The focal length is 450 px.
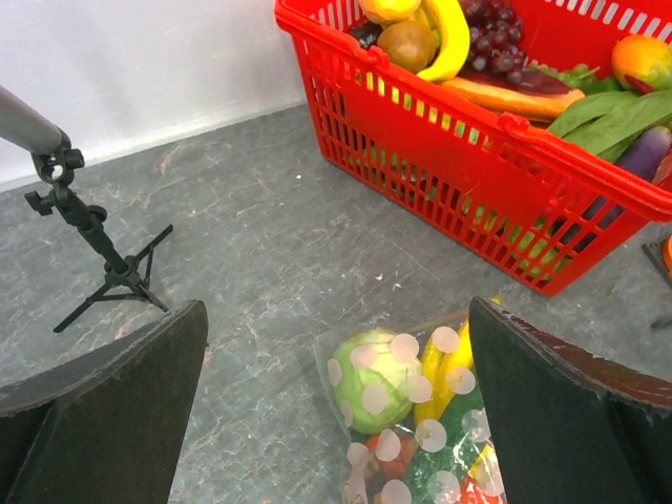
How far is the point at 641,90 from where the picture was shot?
19.68 inches

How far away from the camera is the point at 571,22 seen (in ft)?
1.873

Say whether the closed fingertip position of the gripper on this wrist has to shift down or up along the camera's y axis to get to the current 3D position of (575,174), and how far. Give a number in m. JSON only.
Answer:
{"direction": "up", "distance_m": 0.082}

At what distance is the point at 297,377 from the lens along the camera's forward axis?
1.670 ft

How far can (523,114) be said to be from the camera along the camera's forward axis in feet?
1.772

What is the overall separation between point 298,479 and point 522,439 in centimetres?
40.2

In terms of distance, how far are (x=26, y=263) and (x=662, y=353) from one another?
0.796m

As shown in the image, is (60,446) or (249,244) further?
(249,244)

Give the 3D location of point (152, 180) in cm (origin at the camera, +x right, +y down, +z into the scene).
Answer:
(-27.1, -10.6, 67.4)

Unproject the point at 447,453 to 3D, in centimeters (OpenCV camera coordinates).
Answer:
(9.1, 16.5, 36.8)

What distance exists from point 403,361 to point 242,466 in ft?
0.668

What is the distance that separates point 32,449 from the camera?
66 millimetres

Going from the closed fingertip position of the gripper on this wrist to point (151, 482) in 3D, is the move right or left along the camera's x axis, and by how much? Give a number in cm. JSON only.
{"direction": "left", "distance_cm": 4.3}

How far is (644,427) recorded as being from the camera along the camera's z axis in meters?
0.063

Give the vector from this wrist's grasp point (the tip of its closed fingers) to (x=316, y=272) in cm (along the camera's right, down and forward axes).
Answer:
(-2.5, 0.7, 43.3)

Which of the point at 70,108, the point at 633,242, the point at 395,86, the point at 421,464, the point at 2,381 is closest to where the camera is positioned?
the point at 421,464

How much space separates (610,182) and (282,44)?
0.525m

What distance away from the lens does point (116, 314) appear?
55.6 centimetres

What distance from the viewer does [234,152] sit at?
2.291 feet

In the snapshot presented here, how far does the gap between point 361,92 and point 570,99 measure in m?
0.252

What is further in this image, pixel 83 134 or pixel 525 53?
pixel 83 134

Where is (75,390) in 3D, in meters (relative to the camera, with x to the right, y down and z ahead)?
(-0.046, 0.024, 0.080)

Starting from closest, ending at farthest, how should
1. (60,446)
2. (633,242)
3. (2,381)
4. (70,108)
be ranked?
(60,446) → (2,381) → (633,242) → (70,108)

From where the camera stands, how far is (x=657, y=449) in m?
0.060

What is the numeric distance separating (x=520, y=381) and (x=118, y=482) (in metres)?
0.090

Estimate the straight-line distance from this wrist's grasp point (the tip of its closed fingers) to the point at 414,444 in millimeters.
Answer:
272

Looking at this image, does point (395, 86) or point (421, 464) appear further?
point (395, 86)
